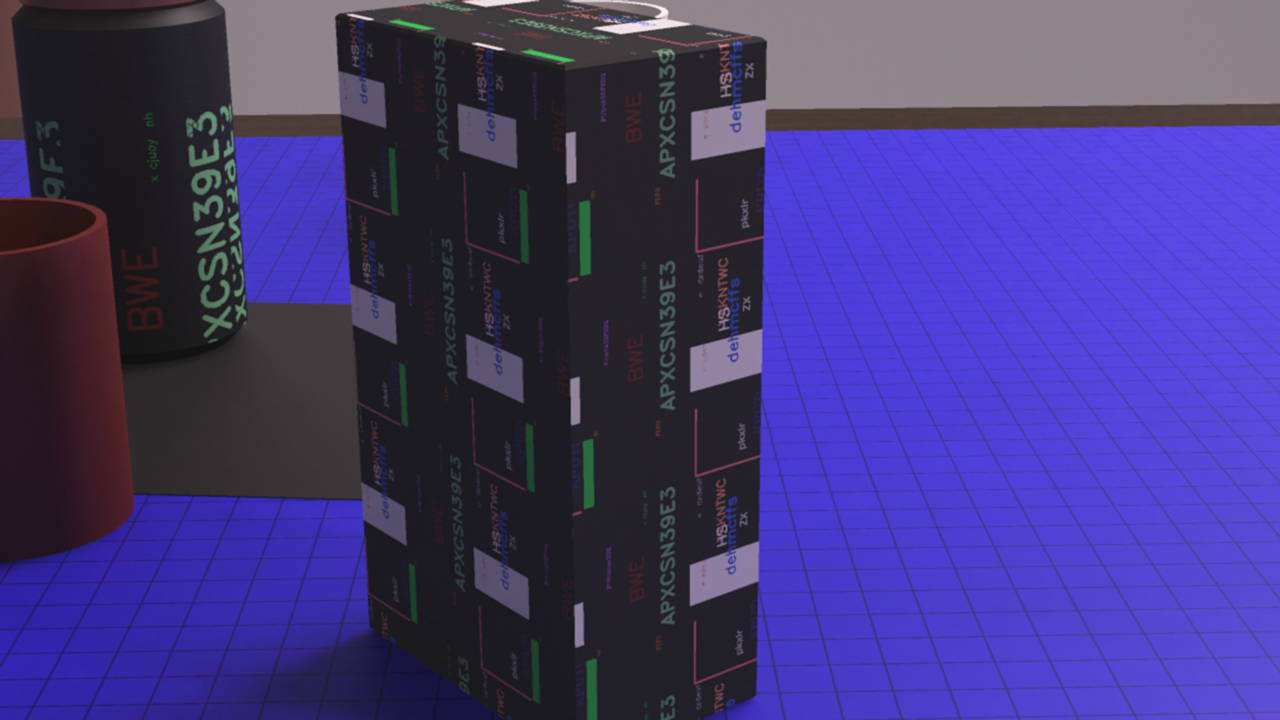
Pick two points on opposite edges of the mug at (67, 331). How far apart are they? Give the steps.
Actual size ≈ 10.9 cm
Edge pixels: (67, 200), (67, 550)
Apparent size = 550 - 200 = 350 px
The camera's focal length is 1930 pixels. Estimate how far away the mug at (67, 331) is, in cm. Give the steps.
Distance from the camera = focal length · actual size / apparent size = 1930 · 10.9 / 350 = 60.1 cm
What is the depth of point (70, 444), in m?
0.569
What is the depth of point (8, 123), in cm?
507.4
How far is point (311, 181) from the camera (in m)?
1.023
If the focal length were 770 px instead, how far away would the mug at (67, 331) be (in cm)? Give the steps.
Distance from the camera = focal length · actual size / apparent size = 770 · 10.9 / 350 = 24.0 cm
